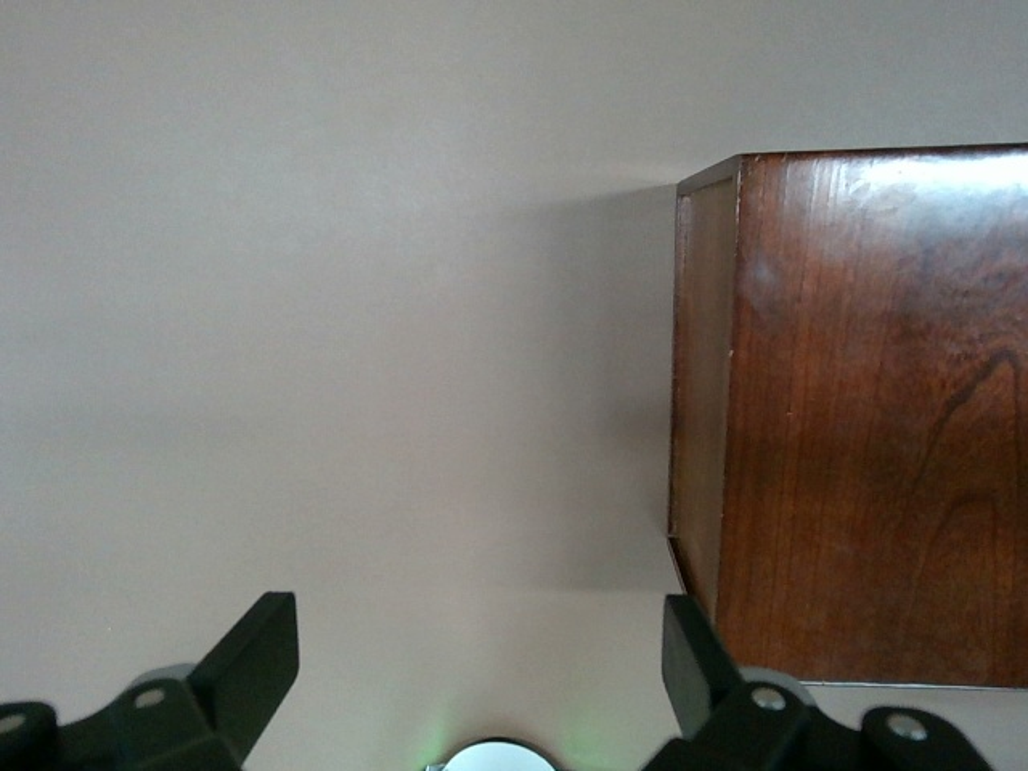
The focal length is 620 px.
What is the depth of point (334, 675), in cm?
70.7
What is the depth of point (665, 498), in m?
0.622
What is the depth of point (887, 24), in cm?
50.9
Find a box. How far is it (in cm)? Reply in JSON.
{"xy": [868, 400], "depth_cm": 37.3}
